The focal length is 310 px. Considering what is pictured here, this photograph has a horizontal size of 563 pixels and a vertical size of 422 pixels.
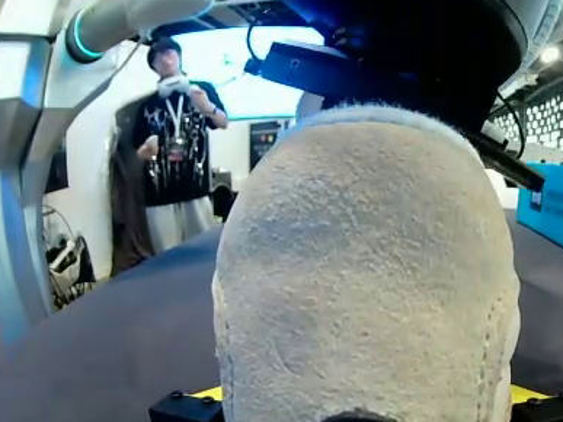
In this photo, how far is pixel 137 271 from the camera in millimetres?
380

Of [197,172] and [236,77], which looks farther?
[236,77]

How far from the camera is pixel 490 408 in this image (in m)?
0.041

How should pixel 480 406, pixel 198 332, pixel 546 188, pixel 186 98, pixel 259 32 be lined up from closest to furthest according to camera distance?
pixel 480 406 < pixel 198 332 < pixel 546 188 < pixel 186 98 < pixel 259 32

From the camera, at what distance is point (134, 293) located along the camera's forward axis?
0.305 metres

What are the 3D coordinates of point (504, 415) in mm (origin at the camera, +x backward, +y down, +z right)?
(-44, 46, 48)

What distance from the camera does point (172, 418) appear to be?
0.234ft

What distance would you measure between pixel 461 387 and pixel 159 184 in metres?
1.594

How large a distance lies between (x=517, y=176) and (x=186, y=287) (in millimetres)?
304

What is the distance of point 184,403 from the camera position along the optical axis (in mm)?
81

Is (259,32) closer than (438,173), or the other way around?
(438,173)

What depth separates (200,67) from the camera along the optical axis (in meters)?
1.854

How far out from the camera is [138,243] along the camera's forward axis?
8.622ft

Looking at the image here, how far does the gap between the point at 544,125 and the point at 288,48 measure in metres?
7.989

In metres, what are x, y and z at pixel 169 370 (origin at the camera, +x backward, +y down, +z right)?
(-0.170, 0.095, -0.079)

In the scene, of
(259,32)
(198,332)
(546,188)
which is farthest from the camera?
(259,32)

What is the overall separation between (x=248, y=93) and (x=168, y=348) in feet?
6.245

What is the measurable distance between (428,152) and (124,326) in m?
0.267

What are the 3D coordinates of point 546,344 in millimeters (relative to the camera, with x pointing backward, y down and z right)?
(-134, 86, 175)

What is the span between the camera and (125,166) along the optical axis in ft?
8.637

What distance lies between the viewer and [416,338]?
0.046 meters

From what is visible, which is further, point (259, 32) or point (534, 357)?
point (259, 32)

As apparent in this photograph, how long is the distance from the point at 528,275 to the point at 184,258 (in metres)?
0.443
